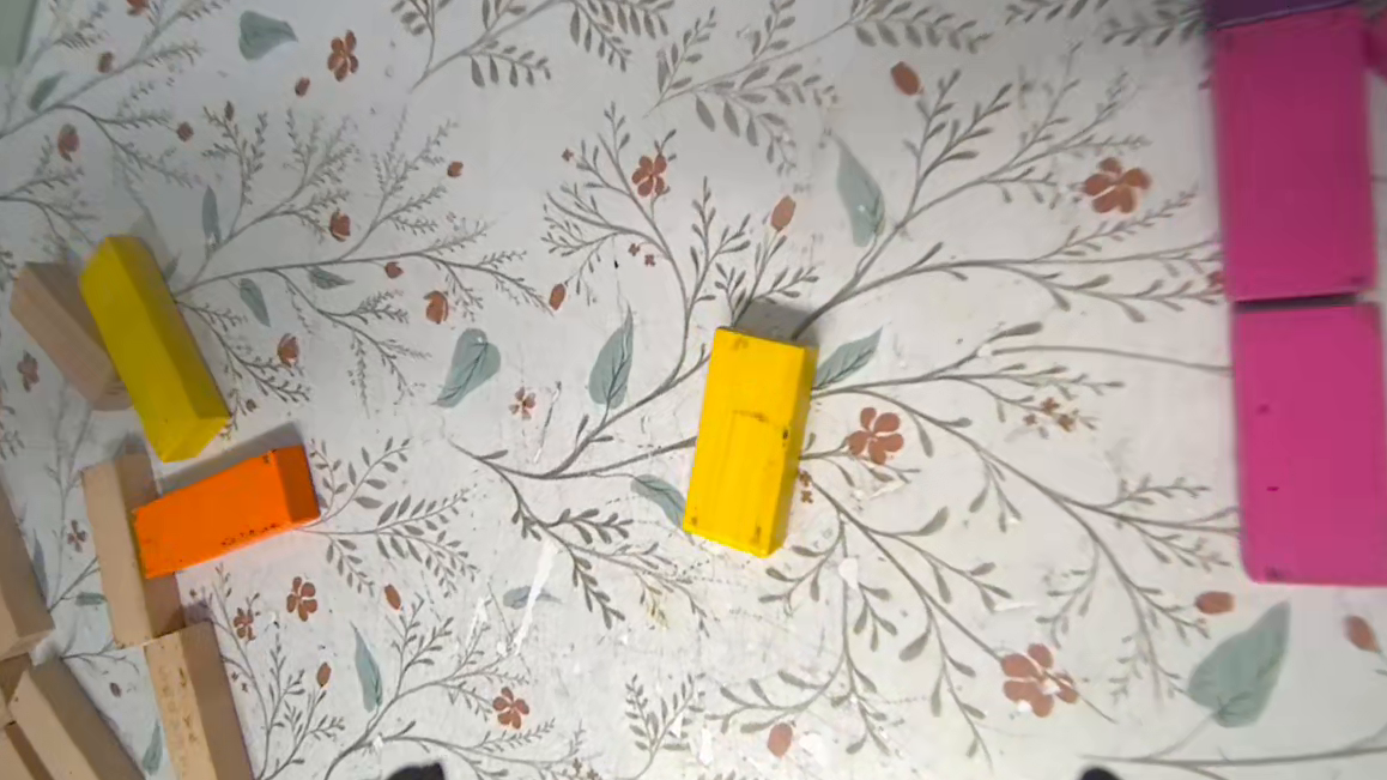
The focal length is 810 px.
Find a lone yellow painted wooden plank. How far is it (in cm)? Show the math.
Pixel: (751, 442)
Edges: (731, 549), (767, 338)
Span in the image = sqrt((767 - 731)^2 + (549 - 338)^2) = 214 px
True span ≈ 6.0 cm
Distance from the camera = focal length * true span / span in the image = 810 * 6.0 / 214 = 22.7 cm
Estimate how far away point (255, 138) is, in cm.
33.0
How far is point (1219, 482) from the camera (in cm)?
20.6
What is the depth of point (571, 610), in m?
0.279
